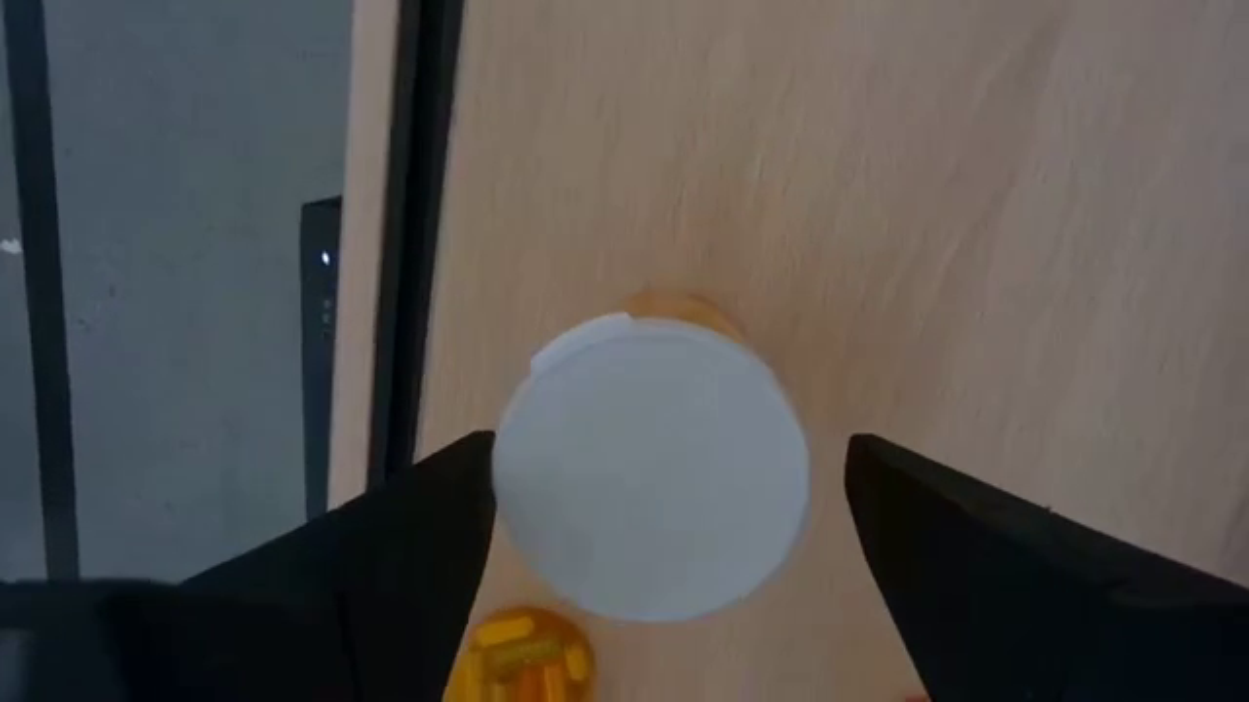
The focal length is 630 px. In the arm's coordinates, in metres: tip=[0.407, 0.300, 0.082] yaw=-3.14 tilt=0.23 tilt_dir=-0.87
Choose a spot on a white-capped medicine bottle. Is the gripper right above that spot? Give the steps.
White-capped medicine bottle: at (654, 468)
Spot straight below the gripper: (686, 466)
Gap right in the image ≈ -0.003 m
Gap up in the image ≈ 0.009 m
Image right, in the arm's axes = (cos(yaw), sin(yaw)) = (cos(-3.14), sin(-3.14)) = (-1.000, -0.002)
Image up, in the arm's axes = (-sin(yaw), cos(yaw)) = (0.002, -1.000)
Move = gap right · image right + gap up · image up = -0.003 · (-1.000, -0.002) + 0.009 · (0.002, -1.000) = (0.003, -0.009) m
Target = tip + move = (0.407, 0.300) + (0.003, -0.009) = (0.410, 0.291) m
Length of the move = √(0.003² + (-0.009)²) = 0.009 m
Lined up (within 0.02 m)? 0.009 < 0.02, so yes
